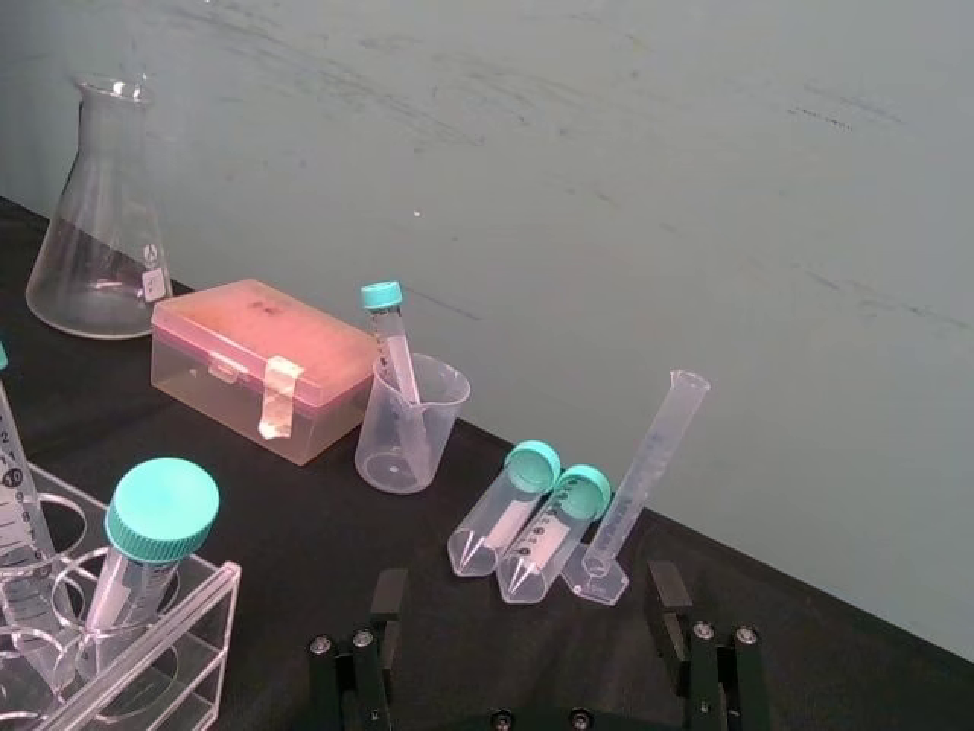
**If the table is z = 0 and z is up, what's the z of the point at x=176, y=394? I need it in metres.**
0.000

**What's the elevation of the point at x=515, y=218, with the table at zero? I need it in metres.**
0.092

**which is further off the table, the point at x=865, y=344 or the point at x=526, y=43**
point at x=526, y=43

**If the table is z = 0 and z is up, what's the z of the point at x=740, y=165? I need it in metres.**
0.221

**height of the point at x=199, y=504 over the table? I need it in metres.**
0.127

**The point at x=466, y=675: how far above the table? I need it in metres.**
0.000

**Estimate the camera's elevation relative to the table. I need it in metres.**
0.235

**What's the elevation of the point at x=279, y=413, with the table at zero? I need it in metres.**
0.031

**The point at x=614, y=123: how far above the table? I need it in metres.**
0.216

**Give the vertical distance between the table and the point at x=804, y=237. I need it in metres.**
0.183

